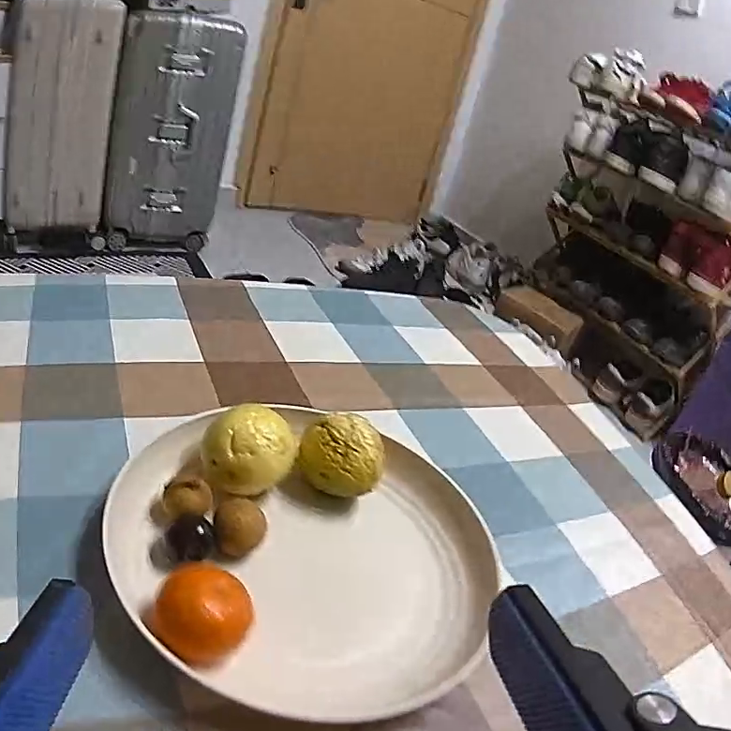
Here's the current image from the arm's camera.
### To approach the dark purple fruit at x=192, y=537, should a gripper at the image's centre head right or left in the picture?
left

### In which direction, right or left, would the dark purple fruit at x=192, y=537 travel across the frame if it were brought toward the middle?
right

